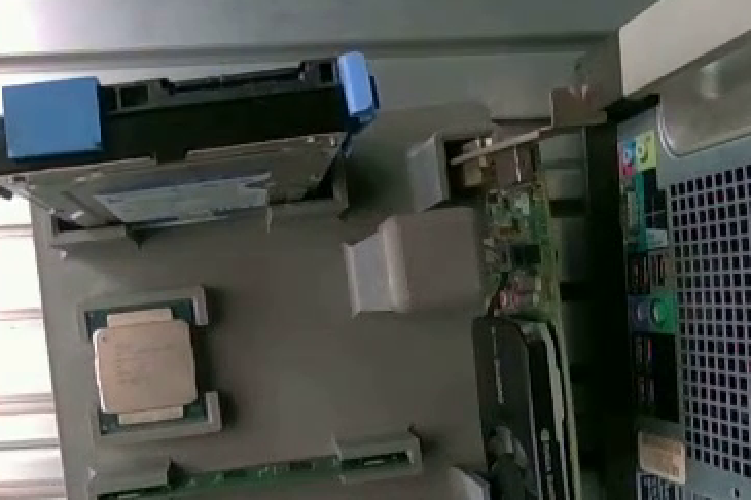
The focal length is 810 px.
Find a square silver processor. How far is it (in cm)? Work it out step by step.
Position in the image: (145, 346)
Opposite edges: (138, 310), (150, 421)
Span in the image = sqrt((150 - 138)^2 + (421 - 310)^2) = 112 px
Actual span: about 4.9 cm
Depth = focal length * actual span / span in the image = 810 * 4.9 / 112 = 35.4 cm
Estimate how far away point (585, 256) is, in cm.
38.0
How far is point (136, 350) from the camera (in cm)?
35.7
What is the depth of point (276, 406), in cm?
37.1
